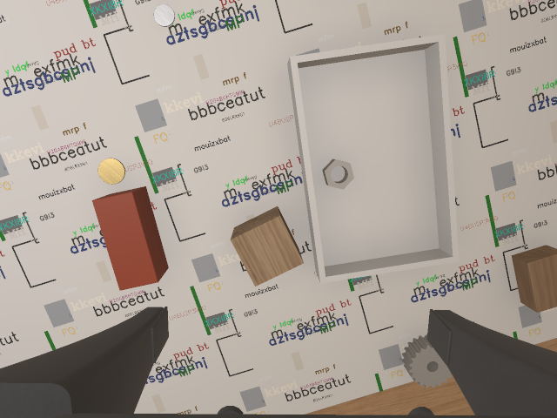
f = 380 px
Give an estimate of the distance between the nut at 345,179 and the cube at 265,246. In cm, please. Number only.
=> 10.1
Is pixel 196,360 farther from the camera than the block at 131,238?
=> yes
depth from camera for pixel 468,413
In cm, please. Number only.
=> 136.5
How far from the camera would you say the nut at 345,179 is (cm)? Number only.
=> 36.5
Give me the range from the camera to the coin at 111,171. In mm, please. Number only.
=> 365
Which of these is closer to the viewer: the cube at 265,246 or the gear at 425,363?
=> cube
